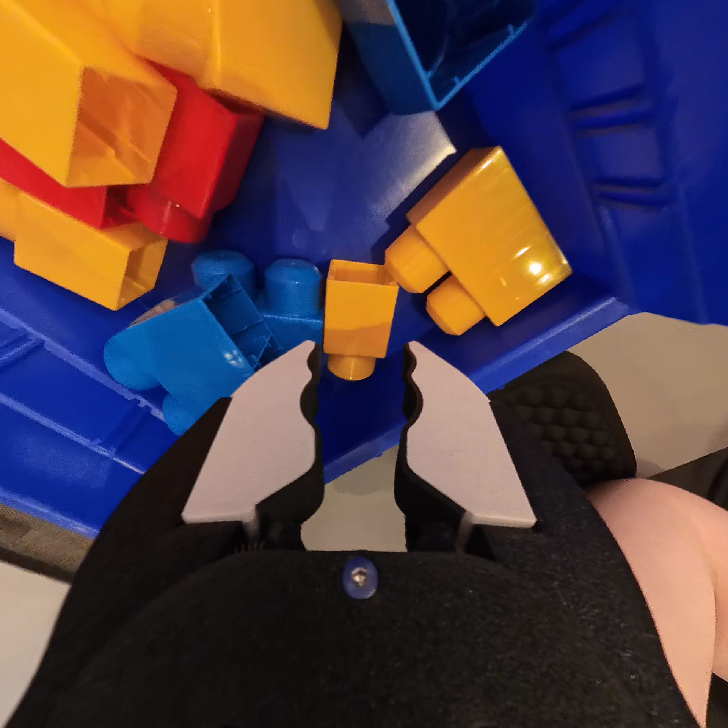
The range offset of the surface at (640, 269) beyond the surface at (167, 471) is 0.04m.
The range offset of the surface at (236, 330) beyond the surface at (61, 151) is 0.05m.
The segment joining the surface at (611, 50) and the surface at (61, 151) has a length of 0.13m.
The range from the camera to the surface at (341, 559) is 0.05m.
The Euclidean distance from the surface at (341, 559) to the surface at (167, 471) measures 0.05m.
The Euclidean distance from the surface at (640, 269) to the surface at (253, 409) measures 0.14m.
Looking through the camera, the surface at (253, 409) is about 0.09m away.
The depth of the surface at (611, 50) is 0.07m.
